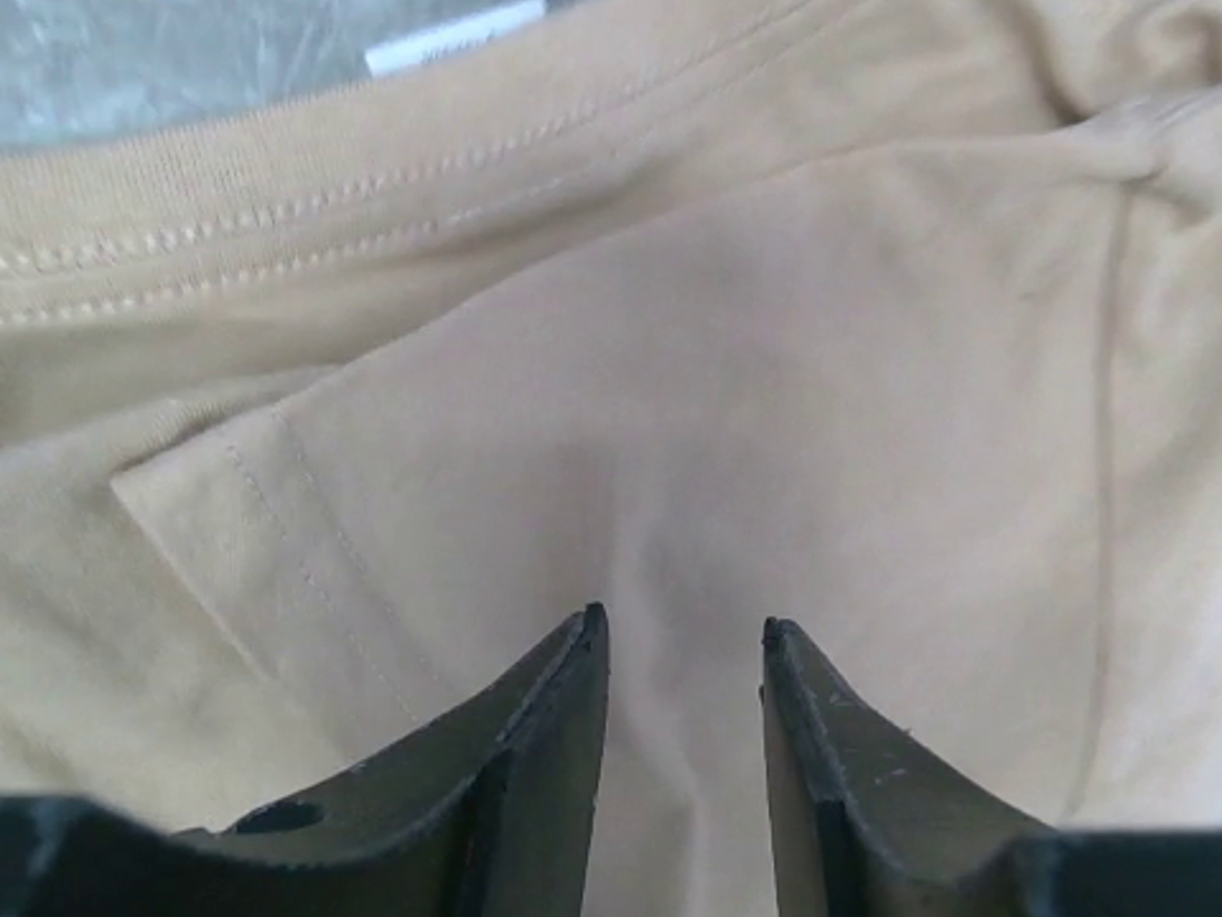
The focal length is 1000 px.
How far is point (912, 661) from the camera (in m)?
0.206
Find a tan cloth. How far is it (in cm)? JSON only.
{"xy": [818, 281], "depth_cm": 18.3}
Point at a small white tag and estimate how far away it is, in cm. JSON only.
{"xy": [434, 42], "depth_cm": 15.8}
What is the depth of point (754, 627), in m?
0.192
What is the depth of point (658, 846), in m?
0.188
